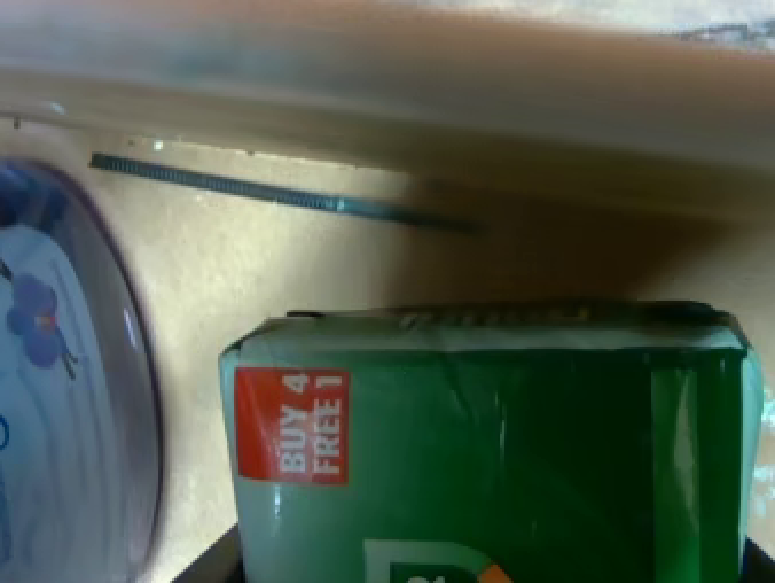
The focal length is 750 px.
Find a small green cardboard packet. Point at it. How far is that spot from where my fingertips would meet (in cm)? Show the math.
Where the fingertips would meet: at (482, 559), depth ≈ 9.5 cm
Small green cardboard packet: at (494, 453), depth ≈ 6.8 cm
Ahead = object depth - fingertip depth = 6.8 - 9.5 = -2.7 cm
Right of the fingertips ≈ 0.1 cm
Down from the fingertips ≈ -2.0 cm
Total distance = sqrt(ahead^2 + right^2 + down^2) = sqrt((-2.7)^2 + 0.1^2 + (-2.0)^2) = 3.4 cm
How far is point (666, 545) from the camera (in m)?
0.068
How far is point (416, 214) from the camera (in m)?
0.124
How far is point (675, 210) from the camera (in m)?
0.122
